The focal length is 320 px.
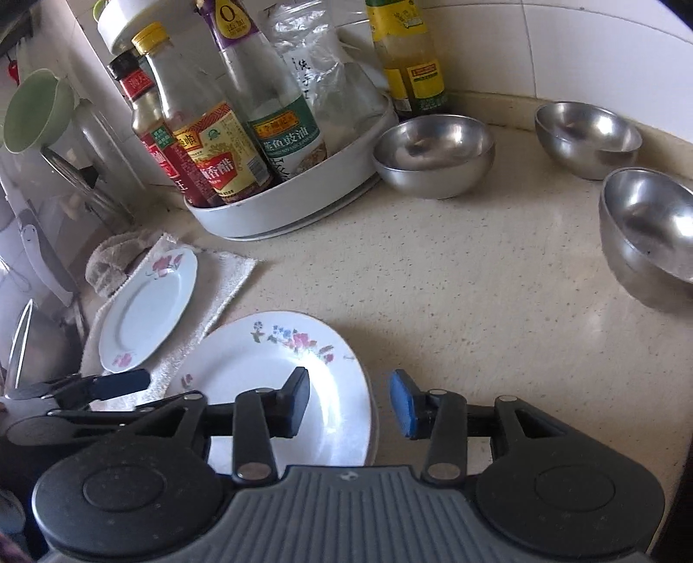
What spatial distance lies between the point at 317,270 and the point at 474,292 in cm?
13.7

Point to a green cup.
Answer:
[34, 112]

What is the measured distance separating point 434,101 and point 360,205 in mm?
165

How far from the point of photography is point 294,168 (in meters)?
0.301

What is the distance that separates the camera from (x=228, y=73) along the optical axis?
0.730 ft

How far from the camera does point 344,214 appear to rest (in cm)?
32.2

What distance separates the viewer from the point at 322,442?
6.84 inches

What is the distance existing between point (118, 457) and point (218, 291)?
0.279 meters

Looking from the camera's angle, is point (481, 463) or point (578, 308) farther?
point (578, 308)

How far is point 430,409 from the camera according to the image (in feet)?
0.312

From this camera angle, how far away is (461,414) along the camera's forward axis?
0.264 ft

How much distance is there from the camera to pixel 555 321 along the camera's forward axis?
0.182 m

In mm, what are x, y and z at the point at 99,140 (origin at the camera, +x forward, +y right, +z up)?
(354, -398, 258)

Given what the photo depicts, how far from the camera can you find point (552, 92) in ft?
0.867

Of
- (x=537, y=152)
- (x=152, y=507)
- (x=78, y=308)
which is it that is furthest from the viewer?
(x=78, y=308)

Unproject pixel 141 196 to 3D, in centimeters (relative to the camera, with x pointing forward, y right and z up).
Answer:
(47.7, -37.3, 18.9)

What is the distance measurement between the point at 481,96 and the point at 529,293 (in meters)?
0.285

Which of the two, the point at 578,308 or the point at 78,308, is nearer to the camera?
the point at 578,308
